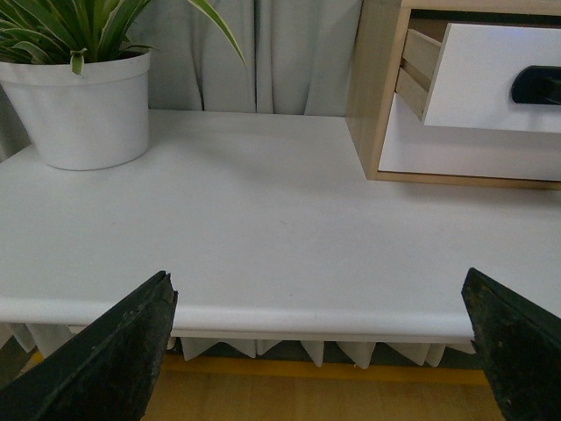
estimated depth of the spot at (305,142) = 0.568 m
less depth (the spot at (96,402) vs the spot at (73,210)) = the spot at (96,402)
the white plant pot at (83,110) depth from viewpoint = 0.407 m
